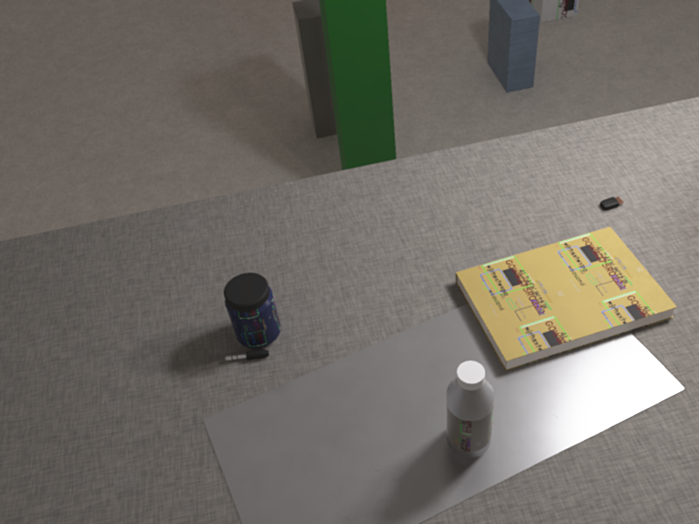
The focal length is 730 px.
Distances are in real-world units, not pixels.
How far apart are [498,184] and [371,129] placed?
42.94 inches

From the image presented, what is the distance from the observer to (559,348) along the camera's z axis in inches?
37.93

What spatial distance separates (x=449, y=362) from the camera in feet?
3.210

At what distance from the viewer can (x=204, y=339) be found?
3.441 ft

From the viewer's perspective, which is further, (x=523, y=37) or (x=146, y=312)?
(x=523, y=37)

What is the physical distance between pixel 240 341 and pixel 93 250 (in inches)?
13.72

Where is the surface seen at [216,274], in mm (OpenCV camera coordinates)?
(-206, 20, 1136)

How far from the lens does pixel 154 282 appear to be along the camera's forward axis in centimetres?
113.7

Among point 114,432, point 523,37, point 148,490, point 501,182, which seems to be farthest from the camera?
point 523,37

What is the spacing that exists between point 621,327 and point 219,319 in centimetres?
55.9

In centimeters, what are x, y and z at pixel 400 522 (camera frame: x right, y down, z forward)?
(5.8, 29.6, 83.4)

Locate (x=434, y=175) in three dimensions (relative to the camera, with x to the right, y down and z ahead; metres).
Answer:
(0.145, -0.148, 1.248)

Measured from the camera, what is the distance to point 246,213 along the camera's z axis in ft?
4.026

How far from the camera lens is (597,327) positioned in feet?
3.173

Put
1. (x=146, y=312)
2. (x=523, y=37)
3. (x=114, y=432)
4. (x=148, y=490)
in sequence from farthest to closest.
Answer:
(x=523, y=37) > (x=146, y=312) > (x=114, y=432) > (x=148, y=490)

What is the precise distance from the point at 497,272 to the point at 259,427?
39.8 cm

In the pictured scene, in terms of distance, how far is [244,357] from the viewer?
101.0cm

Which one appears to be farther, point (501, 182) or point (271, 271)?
point (501, 182)

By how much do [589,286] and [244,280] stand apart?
1.558ft

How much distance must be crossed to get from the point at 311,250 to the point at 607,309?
1.467 feet

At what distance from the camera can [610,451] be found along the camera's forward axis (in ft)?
2.855

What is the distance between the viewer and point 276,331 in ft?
3.357
